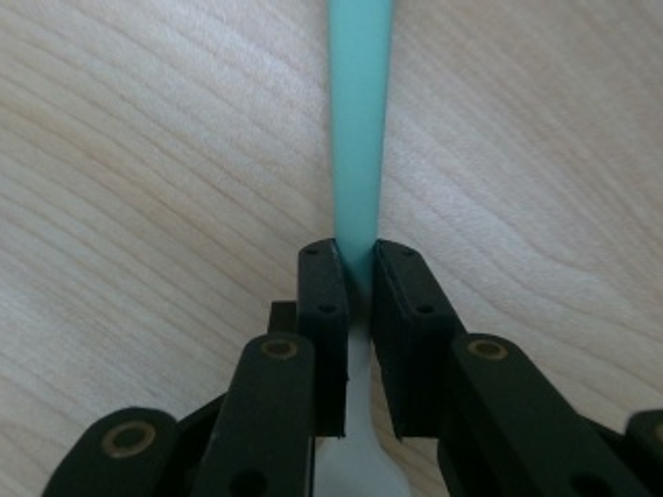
<question>What's the camera's distance to the spot at x=85, y=245?</question>
<answer>11.1 cm.</answer>
<question>Give the depth of the spot at x=628, y=404 relative to the camera.</question>
<answer>12.4 cm.</answer>
<question>I need to know which of the spot at x=570, y=158 and the teal handle @ x=359, y=114 is farther from the camera.</question>
<answer>The spot at x=570, y=158.</answer>
<question>If I drew a straight line from the teal handle @ x=359, y=114 to the spot at x=156, y=388, how long would it be?</question>
<answer>8.8 cm.</answer>
